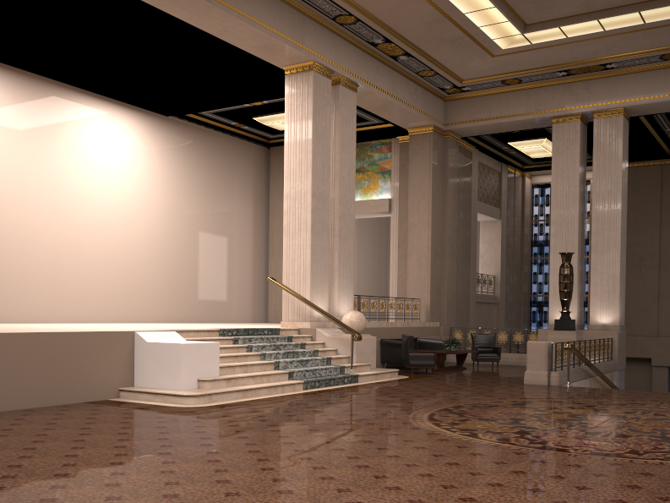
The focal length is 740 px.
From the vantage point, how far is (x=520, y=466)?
19.9 ft

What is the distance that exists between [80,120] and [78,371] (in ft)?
29.9

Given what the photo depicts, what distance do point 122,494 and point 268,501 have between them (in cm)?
102

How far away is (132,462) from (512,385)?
29.1 ft

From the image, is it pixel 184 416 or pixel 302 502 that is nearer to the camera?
pixel 302 502

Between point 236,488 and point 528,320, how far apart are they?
898 inches

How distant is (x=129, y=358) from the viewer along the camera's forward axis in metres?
10.8

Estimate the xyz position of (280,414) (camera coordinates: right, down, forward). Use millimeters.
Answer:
(-680, 2014, 9066)

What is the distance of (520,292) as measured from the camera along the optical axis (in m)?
26.2

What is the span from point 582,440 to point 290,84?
1048 centimetres

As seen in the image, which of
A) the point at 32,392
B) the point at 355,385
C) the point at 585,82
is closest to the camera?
the point at 32,392

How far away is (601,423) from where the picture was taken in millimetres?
8751

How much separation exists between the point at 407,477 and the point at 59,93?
14.3m

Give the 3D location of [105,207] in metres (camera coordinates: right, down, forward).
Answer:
(-5.48, -1.03, 17.97)

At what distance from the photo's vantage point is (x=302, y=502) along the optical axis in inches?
188

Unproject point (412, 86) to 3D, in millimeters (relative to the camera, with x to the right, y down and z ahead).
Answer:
(1949, -4096, 19158)

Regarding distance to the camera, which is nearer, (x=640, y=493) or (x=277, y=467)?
(x=640, y=493)

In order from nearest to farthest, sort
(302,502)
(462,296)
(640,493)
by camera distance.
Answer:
(302,502) < (640,493) < (462,296)

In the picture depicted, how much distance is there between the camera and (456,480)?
549 centimetres

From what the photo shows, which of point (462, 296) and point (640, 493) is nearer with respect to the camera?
point (640, 493)

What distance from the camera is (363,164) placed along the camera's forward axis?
22.3 m

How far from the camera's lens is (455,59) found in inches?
714

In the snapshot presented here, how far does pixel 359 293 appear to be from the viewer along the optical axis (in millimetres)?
28001
